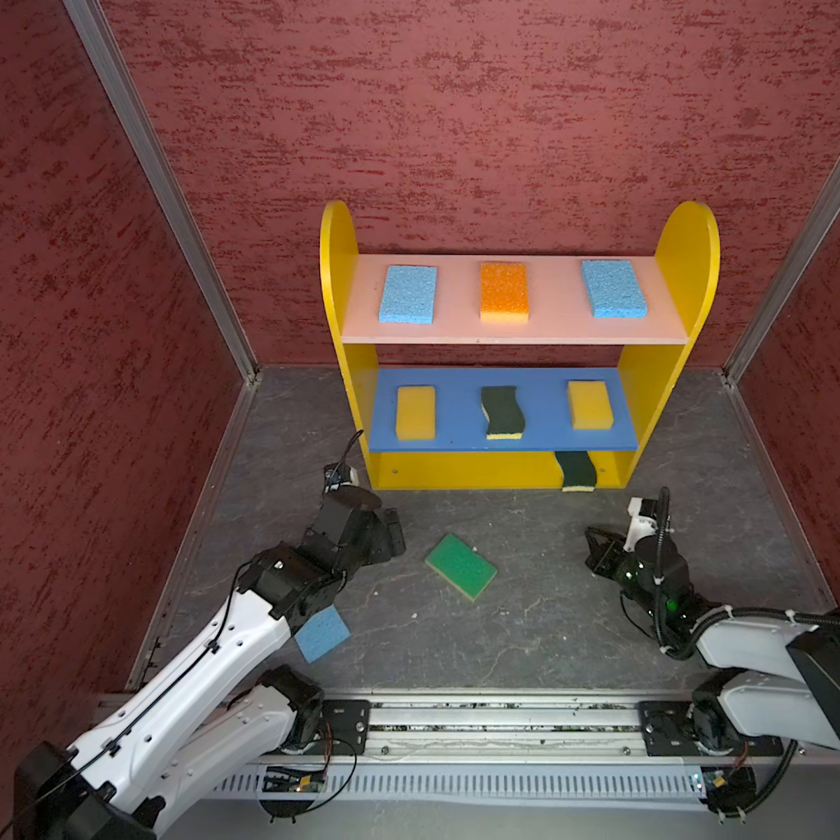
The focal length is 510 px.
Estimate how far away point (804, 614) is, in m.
0.516
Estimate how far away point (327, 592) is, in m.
0.556
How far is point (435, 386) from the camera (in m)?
0.975
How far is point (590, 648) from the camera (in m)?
0.837
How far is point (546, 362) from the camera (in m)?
1.257
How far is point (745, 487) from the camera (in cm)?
103.6
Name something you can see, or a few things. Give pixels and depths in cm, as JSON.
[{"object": "yellow foam sponge front", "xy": [591, 409], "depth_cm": 93.8}, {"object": "green scourer yellow sponge", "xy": [460, 563], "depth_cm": 90.8}, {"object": "blue sponge on shelf", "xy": [613, 290], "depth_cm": 75.8}, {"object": "orange scourer yellow sponge", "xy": [504, 285], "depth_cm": 75.3}]
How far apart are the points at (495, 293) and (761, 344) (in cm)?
76.3
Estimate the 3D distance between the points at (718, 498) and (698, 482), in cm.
4.7
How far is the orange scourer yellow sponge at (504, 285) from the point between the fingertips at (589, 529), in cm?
45.5
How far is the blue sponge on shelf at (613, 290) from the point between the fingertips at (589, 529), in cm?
41.8
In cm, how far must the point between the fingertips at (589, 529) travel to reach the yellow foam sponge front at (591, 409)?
21.8
